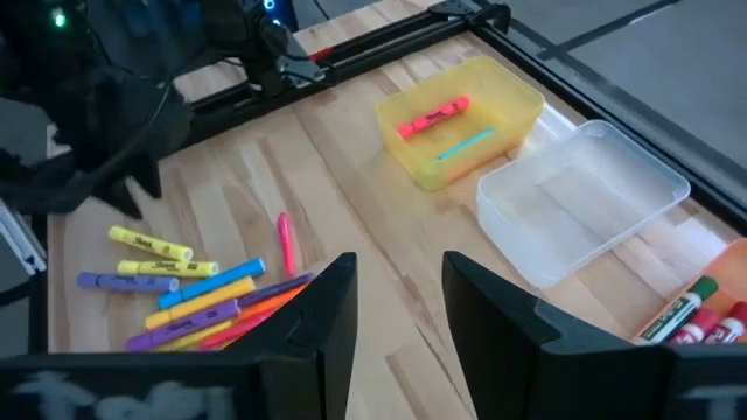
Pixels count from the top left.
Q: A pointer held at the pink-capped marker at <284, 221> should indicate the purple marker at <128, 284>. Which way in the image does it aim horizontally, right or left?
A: left
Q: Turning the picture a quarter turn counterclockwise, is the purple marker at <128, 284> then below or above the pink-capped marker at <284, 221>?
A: below
